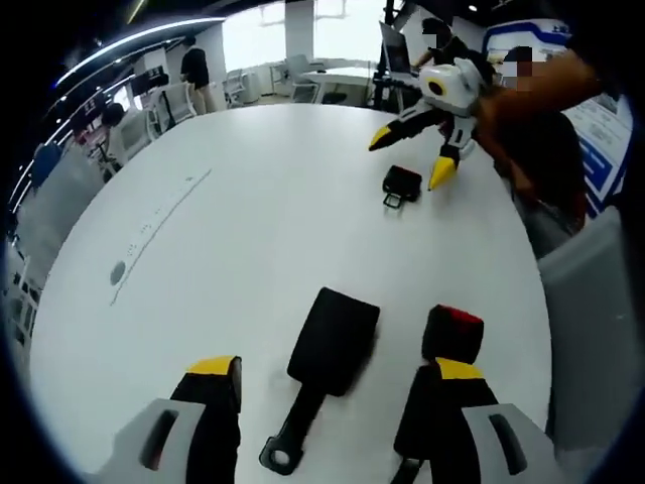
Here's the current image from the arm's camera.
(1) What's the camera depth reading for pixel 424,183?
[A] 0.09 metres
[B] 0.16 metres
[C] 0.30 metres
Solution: [C] 0.30 metres
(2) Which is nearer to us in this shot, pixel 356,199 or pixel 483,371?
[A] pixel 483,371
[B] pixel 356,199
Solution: [A] pixel 483,371
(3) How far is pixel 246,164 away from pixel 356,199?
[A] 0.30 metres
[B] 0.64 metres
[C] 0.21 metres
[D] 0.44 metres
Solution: [C] 0.21 metres
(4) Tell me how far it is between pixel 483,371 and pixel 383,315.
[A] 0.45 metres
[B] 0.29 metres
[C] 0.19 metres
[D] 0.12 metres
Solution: [D] 0.12 metres
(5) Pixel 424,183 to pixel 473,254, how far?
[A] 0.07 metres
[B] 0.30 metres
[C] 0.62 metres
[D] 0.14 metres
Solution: [D] 0.14 metres
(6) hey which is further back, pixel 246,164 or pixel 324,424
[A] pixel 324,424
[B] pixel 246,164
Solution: [B] pixel 246,164
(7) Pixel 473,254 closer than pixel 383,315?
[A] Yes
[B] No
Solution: [B] No
